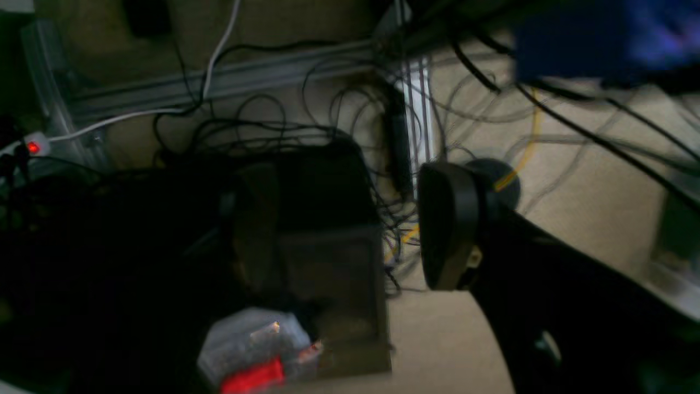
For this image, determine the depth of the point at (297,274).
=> Its depth is about 0.345 m.
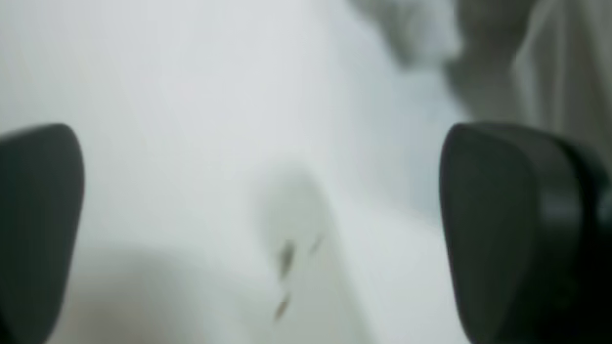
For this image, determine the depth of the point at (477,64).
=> Its depth is about 0.226 m.
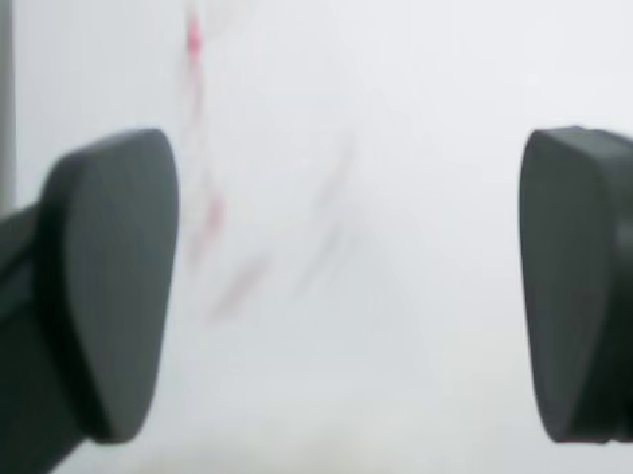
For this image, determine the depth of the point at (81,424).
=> Its depth is about 0.093 m.
